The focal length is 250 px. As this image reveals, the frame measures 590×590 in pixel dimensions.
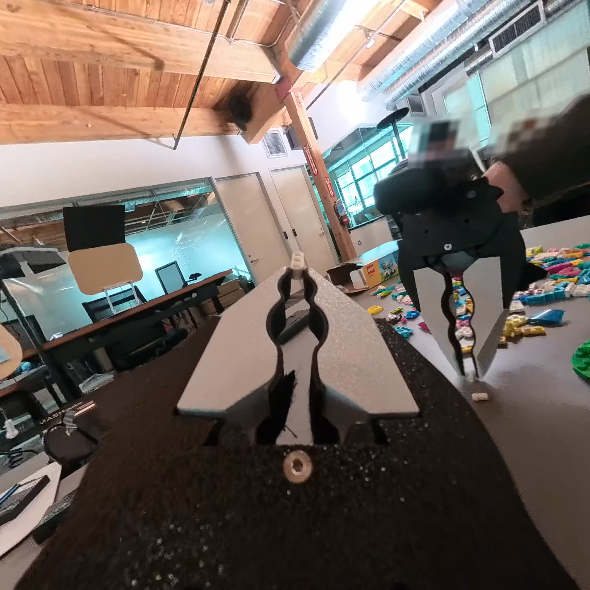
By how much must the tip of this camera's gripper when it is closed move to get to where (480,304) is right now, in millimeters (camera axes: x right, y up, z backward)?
(149, -23, -48)

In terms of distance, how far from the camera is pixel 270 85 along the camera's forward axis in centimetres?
368.5

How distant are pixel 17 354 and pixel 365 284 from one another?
650mm

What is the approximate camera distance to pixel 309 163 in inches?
148.57

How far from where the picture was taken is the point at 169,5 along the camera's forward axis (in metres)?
2.405

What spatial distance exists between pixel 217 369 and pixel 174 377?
12 mm

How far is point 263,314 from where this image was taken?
0.097 metres

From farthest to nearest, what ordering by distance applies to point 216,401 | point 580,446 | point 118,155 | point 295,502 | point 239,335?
point 118,155
point 580,446
point 239,335
point 216,401
point 295,502

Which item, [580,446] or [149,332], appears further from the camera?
[149,332]

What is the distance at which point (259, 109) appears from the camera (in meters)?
4.017

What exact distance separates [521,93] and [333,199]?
4.351m

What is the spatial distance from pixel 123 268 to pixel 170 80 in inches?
128.11

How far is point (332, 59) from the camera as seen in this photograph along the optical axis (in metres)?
4.077

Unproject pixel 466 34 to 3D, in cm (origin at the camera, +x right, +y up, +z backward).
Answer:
(258.4, 391.9, -372.0)

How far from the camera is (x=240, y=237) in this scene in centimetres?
423.8

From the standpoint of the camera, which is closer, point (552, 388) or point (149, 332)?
point (552, 388)

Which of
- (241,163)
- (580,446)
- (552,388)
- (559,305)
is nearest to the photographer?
(580,446)

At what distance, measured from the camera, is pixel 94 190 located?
3152 mm

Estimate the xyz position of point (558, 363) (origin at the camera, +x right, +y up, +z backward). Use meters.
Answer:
(0.211, -0.055, -0.198)

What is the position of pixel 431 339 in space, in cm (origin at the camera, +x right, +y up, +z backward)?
(16.5, -5.4, -30.1)

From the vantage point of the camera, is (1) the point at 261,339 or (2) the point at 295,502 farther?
(1) the point at 261,339

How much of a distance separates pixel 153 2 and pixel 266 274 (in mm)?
3382

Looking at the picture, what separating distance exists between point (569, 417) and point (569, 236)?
1.500 feet

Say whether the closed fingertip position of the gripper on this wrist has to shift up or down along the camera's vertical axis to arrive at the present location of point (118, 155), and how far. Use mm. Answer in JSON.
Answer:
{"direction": "up", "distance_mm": 1868}

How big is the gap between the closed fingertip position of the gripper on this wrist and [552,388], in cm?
20.7

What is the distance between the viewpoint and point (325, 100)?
4.601 meters

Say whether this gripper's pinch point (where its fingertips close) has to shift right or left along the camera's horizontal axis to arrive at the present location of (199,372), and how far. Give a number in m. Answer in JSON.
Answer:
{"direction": "left", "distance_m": 0.028}
